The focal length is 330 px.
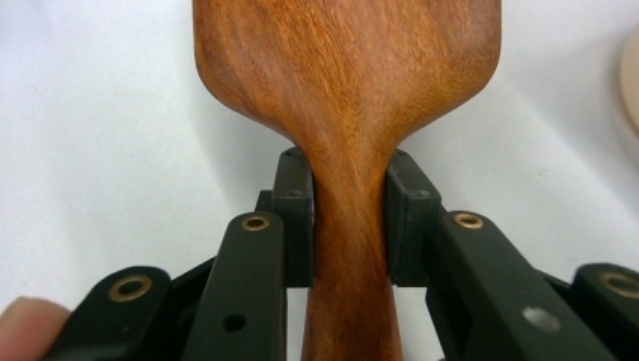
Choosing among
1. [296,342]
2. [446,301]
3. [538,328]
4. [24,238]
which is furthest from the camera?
[24,238]

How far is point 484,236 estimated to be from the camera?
0.221 ft

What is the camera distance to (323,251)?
0.08 meters

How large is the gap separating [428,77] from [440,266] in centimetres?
4.2

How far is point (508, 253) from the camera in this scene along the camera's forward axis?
6.2cm

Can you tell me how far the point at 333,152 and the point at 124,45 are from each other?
146mm

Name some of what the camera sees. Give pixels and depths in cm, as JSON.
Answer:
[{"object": "brush", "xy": [347, 68], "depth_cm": 7.1}]

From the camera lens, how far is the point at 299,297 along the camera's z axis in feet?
0.35

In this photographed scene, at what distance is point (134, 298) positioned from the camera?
0.184 feet

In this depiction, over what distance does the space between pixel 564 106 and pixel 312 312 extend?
0.463 ft

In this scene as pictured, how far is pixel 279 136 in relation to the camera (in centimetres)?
14.2

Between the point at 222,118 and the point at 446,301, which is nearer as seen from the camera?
the point at 446,301

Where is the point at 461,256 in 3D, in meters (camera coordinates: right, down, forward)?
(0.027, 0.014, 0.062)

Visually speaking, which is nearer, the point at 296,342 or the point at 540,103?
the point at 296,342

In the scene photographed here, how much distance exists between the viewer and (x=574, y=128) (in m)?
0.14

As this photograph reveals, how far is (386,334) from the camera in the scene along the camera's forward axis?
8.3 cm

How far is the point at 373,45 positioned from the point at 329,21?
0.01m

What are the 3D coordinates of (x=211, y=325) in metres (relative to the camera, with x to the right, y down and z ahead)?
(-0.015, 0.021, 0.047)
